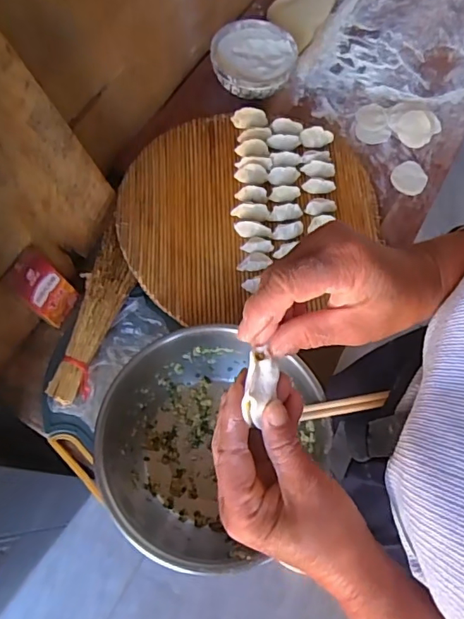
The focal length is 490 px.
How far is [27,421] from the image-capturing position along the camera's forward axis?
675mm

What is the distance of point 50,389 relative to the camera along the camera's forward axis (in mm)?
644

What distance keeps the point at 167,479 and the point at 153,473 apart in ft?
0.069

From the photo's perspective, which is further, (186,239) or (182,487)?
(186,239)

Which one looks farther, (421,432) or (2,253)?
(2,253)

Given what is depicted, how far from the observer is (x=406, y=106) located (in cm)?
83.6

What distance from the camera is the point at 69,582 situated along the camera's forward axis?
1114 millimetres

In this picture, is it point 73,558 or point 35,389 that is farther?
point 73,558

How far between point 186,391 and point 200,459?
9.4cm

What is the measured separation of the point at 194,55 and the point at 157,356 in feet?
1.881

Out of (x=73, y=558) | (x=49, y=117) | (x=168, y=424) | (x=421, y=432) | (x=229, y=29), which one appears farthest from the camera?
(x=73, y=558)

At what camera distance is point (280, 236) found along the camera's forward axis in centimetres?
72.5

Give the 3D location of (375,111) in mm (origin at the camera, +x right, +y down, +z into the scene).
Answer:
(252, -347, 844)

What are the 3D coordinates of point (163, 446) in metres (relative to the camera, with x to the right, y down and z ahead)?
(-0.092, 0.183, 0.655)

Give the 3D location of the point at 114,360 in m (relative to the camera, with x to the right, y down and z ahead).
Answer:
(-0.164, 0.071, 0.683)

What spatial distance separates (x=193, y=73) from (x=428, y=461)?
82.8cm

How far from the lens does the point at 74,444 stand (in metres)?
0.657

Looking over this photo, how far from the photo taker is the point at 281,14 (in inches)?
35.22

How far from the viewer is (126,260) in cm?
70.2

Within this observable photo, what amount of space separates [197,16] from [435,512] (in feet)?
2.886

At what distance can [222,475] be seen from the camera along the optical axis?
0.955ft

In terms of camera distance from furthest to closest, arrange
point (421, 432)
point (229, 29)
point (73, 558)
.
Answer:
1. point (73, 558)
2. point (229, 29)
3. point (421, 432)

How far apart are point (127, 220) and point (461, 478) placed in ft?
1.991
